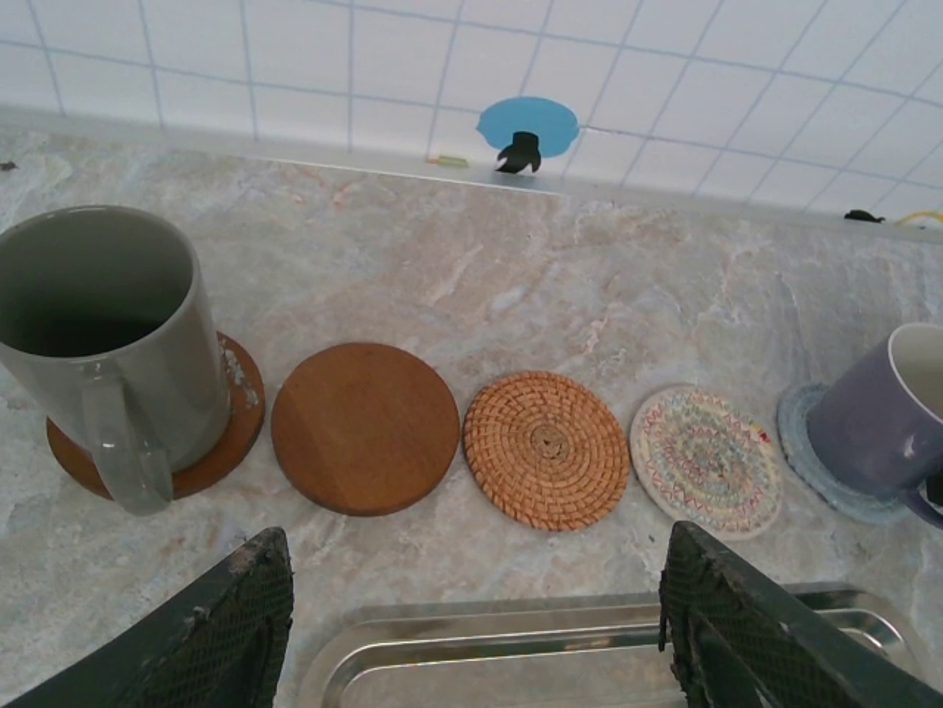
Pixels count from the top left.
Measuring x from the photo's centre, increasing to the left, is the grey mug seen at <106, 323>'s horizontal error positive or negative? positive
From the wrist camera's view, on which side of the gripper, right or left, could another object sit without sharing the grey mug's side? right
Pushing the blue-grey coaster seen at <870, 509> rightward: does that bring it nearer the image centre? no
